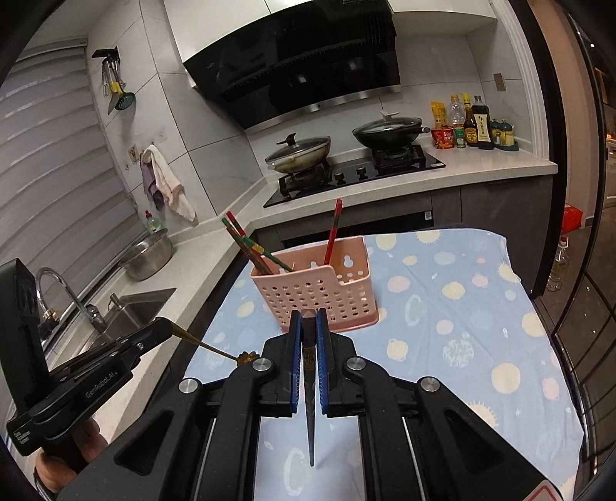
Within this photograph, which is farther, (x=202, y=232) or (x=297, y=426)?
(x=202, y=232)

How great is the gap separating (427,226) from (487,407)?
71.9cm

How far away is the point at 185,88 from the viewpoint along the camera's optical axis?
2.450 feet

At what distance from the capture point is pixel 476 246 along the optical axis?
1.476ft

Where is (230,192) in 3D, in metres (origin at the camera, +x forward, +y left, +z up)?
(1.033, 0.368, 0.307)

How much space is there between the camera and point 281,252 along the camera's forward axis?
408 mm

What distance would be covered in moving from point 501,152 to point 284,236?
1061 mm

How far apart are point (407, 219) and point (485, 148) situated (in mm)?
610

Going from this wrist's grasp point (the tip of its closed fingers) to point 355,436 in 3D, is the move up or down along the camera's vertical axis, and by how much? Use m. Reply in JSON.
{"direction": "down", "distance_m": 0.194}

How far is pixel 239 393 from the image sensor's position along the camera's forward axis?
6.1 cm

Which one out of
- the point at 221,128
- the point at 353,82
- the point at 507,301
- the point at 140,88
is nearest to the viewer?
the point at 507,301

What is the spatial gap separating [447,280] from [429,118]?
108.8 cm

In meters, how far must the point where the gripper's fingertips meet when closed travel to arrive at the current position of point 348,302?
0.254

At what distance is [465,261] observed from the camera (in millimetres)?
432

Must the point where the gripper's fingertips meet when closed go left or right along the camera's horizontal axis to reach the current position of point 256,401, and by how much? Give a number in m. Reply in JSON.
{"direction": "left", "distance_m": 0.017}

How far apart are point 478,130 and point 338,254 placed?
3.349ft

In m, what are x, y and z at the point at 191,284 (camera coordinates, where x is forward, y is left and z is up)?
(0.621, 0.337, -0.071)

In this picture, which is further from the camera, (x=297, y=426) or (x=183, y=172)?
(x=183, y=172)

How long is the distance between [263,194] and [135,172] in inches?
26.62

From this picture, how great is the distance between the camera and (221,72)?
2.466 feet

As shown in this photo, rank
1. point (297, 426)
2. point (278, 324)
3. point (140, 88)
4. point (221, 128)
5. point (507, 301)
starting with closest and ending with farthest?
1. point (297, 426)
2. point (507, 301)
3. point (278, 324)
4. point (140, 88)
5. point (221, 128)

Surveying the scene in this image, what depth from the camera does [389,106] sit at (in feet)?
3.400

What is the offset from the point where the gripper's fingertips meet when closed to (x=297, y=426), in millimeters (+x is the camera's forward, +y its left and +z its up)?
(151, 19, -201)

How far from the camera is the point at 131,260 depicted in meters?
0.743

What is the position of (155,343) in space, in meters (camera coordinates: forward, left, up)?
(0.153, 0.122, -0.067)

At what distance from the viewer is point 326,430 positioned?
10.40 inches

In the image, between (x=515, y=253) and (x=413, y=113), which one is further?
(x=413, y=113)
